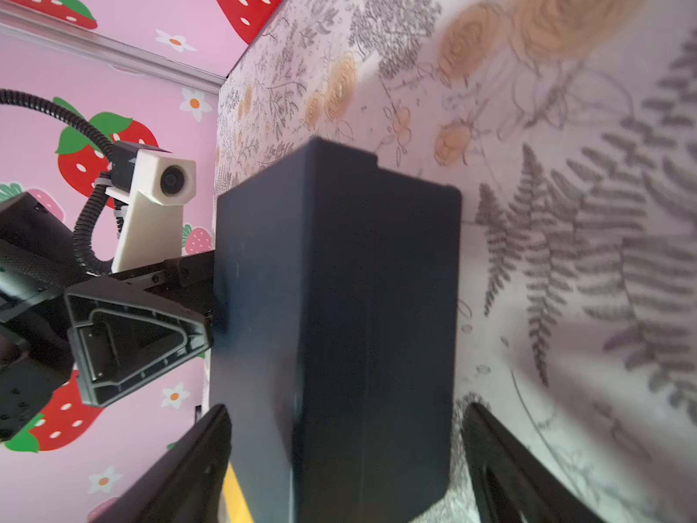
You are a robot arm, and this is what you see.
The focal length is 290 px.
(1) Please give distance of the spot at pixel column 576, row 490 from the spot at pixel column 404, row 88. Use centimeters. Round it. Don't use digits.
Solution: seventeen centimetres
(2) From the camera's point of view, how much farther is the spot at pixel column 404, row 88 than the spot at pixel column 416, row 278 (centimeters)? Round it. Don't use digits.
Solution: five centimetres
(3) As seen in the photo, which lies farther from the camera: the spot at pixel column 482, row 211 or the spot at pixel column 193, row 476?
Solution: the spot at pixel column 482, row 211
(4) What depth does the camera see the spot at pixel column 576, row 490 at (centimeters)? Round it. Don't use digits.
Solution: nine centimetres
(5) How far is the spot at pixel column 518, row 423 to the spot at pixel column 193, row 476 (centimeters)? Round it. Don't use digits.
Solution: eleven centimetres
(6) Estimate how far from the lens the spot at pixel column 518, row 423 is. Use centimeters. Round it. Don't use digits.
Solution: eleven centimetres
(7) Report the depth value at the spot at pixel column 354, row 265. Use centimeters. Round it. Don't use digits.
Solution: ten centimetres
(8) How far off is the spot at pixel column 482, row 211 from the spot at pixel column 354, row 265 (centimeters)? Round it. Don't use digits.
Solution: six centimetres
